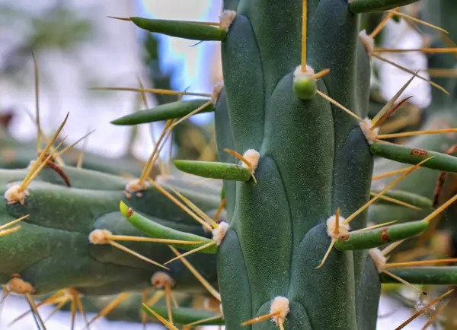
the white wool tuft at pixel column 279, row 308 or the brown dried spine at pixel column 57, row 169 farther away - the brown dried spine
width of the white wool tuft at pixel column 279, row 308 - 8 mm
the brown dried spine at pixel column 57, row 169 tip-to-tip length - 22 mm
